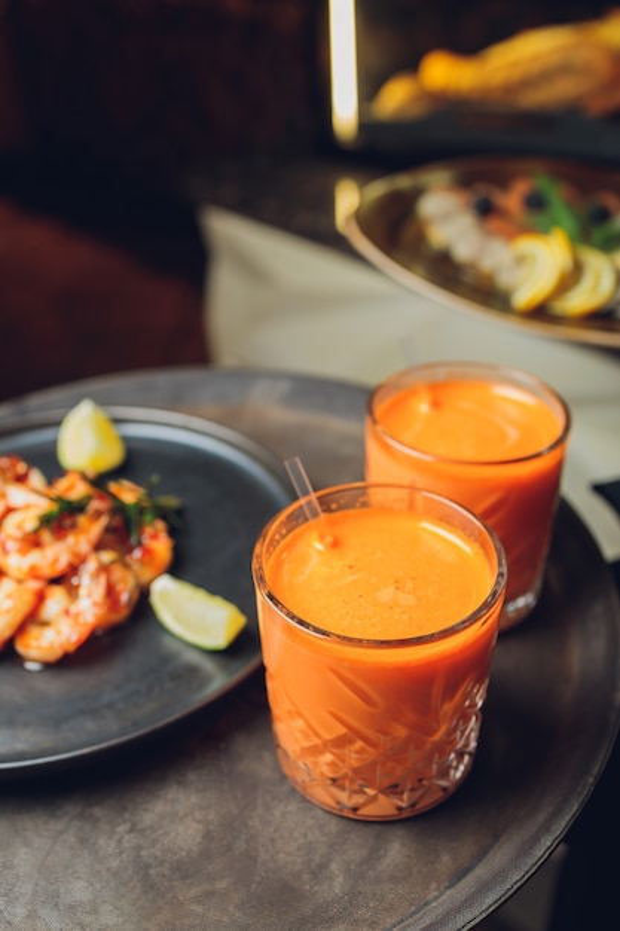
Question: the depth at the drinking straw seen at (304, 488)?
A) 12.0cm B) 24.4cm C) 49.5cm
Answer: C

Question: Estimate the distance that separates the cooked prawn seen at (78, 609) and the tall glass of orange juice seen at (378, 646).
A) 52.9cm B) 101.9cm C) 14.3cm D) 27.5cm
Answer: C

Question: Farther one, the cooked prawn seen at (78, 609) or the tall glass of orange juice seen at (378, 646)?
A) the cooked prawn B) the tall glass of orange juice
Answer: A

